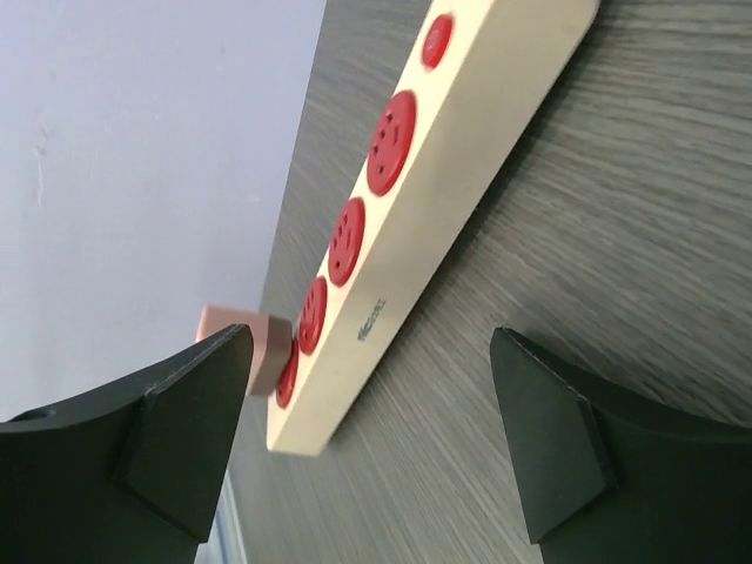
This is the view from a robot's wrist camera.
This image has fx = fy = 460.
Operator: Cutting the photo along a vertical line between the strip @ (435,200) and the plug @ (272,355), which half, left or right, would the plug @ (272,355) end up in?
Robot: left
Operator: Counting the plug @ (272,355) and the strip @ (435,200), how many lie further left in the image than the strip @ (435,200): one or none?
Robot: one
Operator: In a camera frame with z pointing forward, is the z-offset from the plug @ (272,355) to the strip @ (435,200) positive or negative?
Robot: negative
